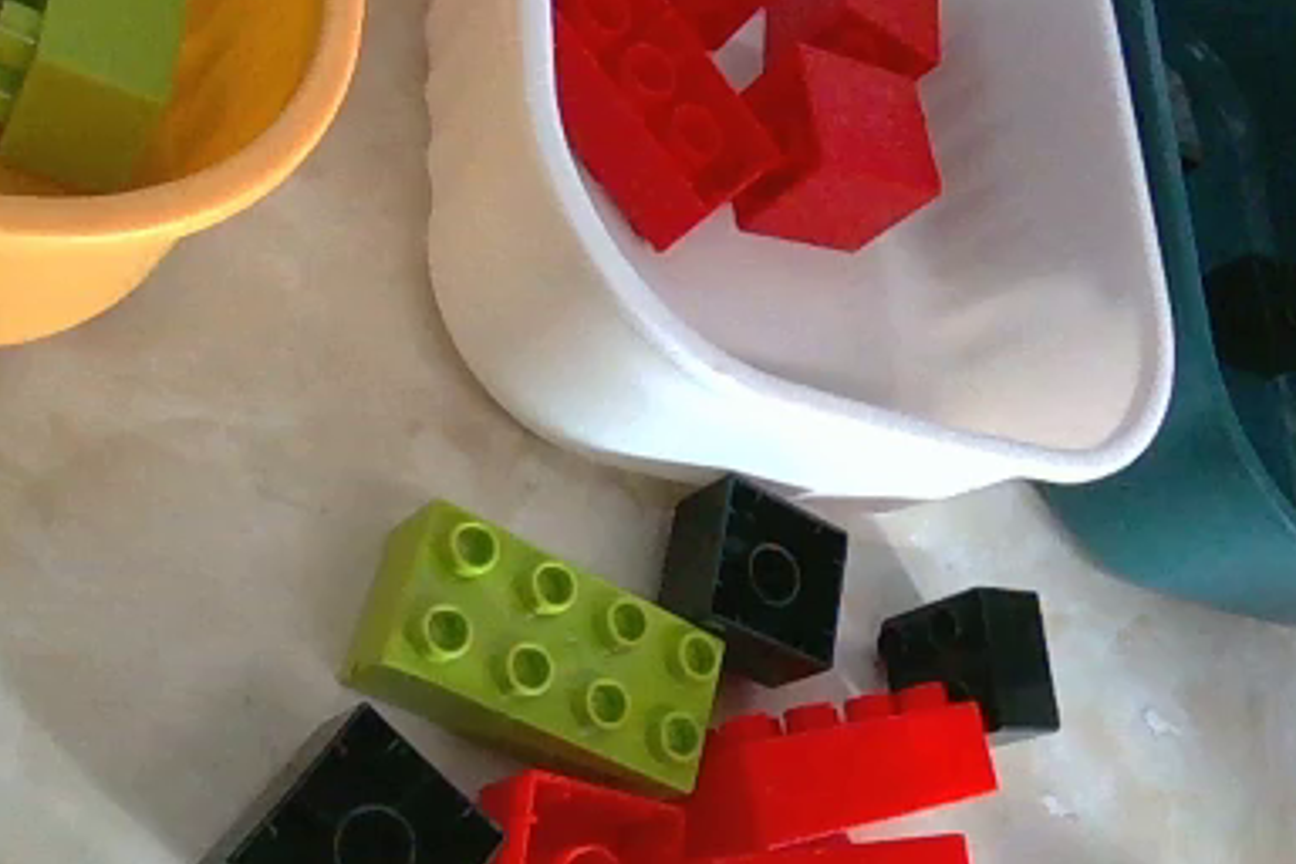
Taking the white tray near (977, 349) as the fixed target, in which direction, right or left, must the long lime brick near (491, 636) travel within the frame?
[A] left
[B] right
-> B
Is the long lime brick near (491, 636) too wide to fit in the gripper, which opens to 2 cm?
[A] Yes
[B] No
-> A
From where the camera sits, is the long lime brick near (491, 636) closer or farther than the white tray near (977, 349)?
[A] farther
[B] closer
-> B
